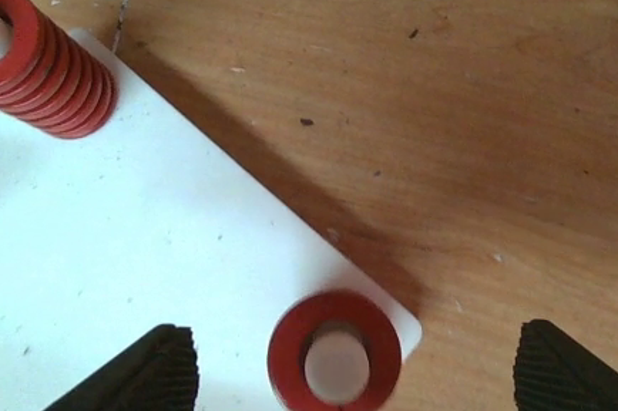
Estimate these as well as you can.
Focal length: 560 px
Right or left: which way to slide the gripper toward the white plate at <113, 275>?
Left!
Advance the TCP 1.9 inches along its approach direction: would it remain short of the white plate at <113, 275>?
Yes.
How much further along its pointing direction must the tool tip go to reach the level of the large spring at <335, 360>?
It's 1.5 centimetres.
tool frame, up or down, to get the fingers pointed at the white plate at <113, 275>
You'd move down.
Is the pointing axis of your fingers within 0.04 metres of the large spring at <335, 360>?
Yes.
